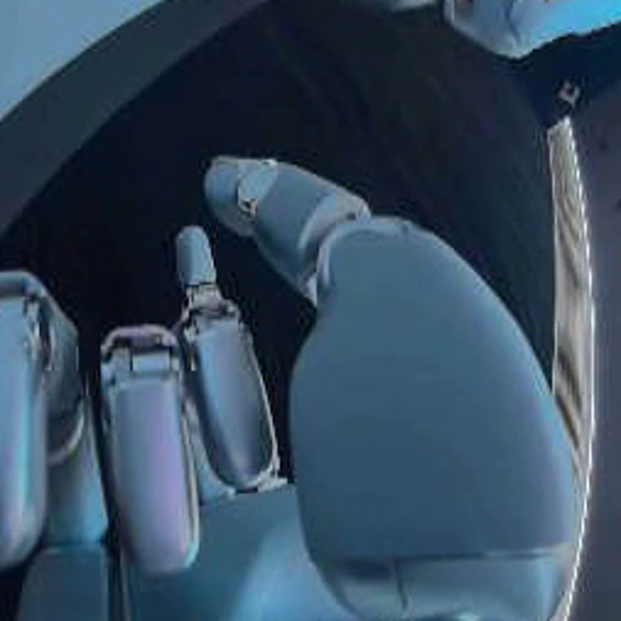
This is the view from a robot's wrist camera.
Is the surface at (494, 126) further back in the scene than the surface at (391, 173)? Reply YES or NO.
YES
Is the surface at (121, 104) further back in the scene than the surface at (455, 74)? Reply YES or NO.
NO
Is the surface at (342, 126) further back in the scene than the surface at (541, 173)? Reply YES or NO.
NO
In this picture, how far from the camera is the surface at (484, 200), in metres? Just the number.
1.32
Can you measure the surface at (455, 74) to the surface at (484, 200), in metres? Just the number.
0.55
